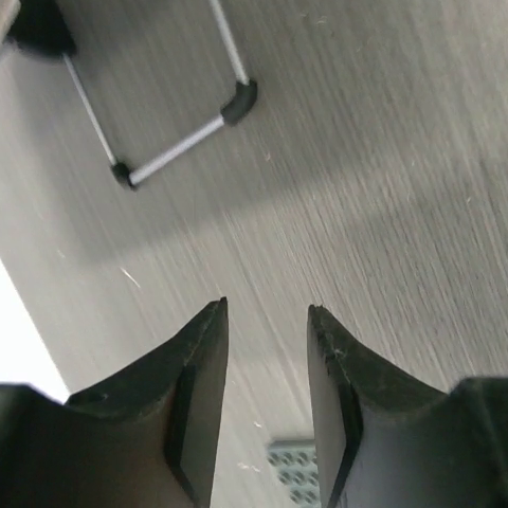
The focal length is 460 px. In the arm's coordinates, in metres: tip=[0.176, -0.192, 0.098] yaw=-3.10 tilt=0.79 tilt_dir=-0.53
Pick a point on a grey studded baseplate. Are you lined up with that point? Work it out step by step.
Grey studded baseplate: pixel (290, 455)
Where the gripper would land, going straight down: (390, 230)
Error right in the image ≈ -0.051 m
Error up in the image ≈ -0.185 m
Image right, in the arm's axes = (cos(yaw), sin(yaw)) = (cos(-3.10), sin(-3.10)) = (-0.999, -0.042)
Image up, in the arm's axes = (-sin(yaw), cos(yaw)) = (0.042, -0.999)
Move = error right * image right + error up * image up = -0.051 * (-0.999, -0.042) + (-0.185) * (0.042, -0.999) = (0.043, 0.187) m
Goal = tip + move = (0.176, -0.192) + (0.043, 0.187) = (0.219, -0.005) m
Distance to move = sqrt(0.043^2 + 0.187^2) = 0.192 m
Lined up (within 0.02 m)? 0.192 >= 0.02, so no
